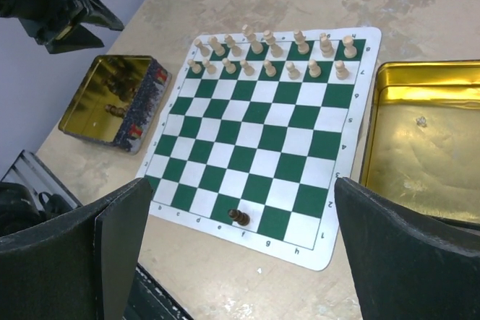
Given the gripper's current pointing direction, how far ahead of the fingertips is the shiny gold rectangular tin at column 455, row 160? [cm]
Looking down the gripper's axis, the fingertips are behind the shiny gold rectangular tin at column 455, row 160 by 11.7 centimeters.
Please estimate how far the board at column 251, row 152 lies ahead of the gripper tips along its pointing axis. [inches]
Counting only the direction the gripper points, the board at column 251, row 152 is ahead of the jaw tips by 7.7 inches.
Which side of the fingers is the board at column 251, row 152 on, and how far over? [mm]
For the fingers to line up with the board at column 251, row 152, the hand should shift 10 millimeters right.
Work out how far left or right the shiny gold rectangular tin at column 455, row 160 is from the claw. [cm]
Seen from the wrist camera, the shiny gold rectangular tin at column 455, row 160 is offset from the fingertips by 22.5 centimeters right.
